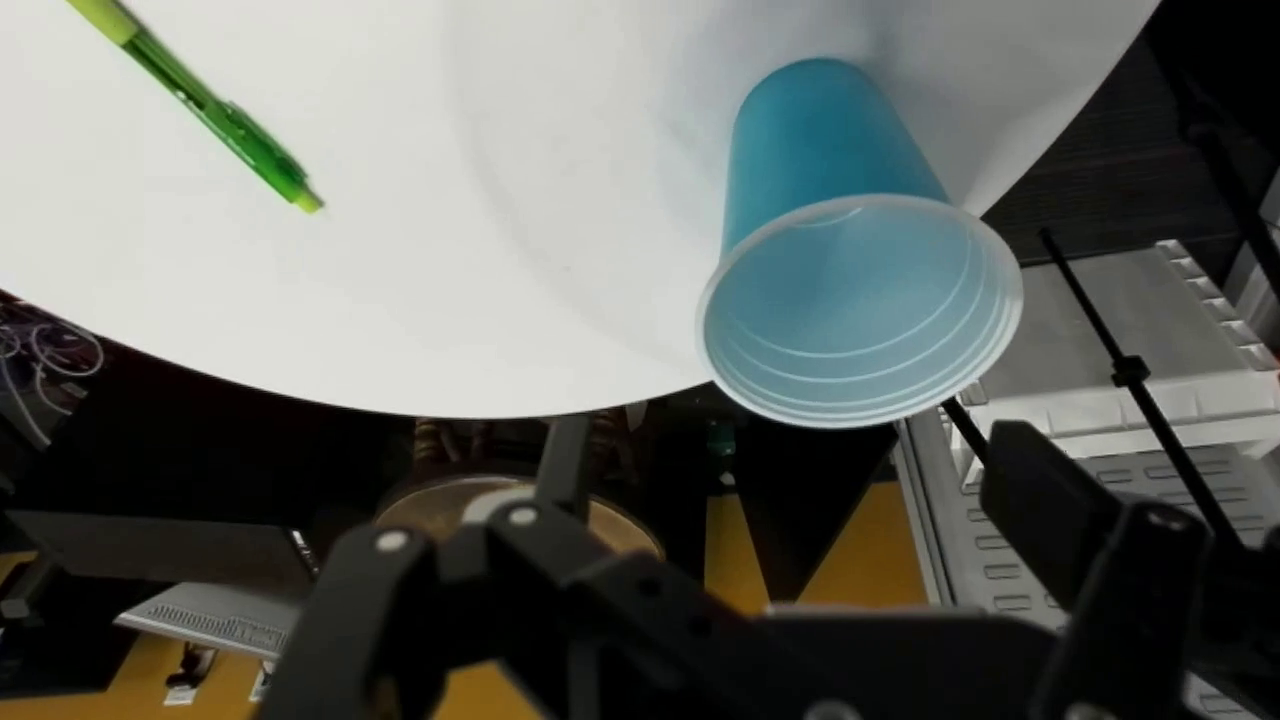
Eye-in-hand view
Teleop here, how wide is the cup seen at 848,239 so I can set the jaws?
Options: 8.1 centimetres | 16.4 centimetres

8.1 centimetres

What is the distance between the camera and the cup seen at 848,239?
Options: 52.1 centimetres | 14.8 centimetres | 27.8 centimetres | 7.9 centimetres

27.8 centimetres

